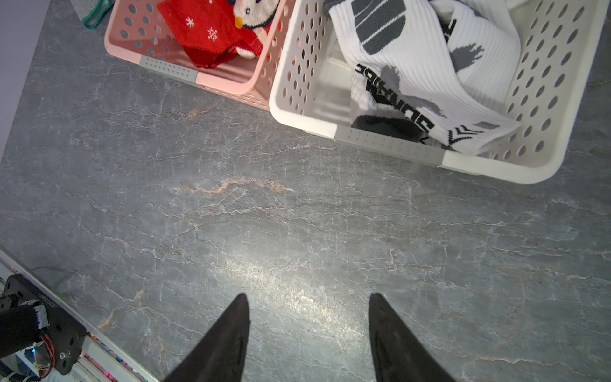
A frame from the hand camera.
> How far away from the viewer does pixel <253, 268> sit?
10.7 inches
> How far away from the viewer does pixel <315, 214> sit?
10.2 inches
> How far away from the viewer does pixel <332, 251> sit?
9.9 inches
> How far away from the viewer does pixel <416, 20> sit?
6.9 inches
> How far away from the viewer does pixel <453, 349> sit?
8.5 inches
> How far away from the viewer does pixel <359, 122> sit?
8.0 inches
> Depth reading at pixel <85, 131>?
14.6 inches
